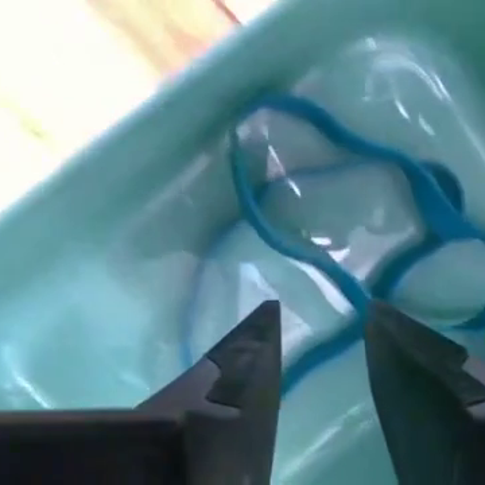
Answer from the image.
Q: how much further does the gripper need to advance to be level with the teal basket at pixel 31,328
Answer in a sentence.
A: The approach depth from the fingertips to the teal basket at pixel 31,328 is about 64 mm.
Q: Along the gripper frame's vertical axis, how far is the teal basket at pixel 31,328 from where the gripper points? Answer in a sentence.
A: In the gripper's frame, the teal basket at pixel 31,328 sits relative to its pointing line, up or down, at 43 mm down.
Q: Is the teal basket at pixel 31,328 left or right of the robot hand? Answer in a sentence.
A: Compared with the jaws, the teal basket at pixel 31,328 is off to the left.
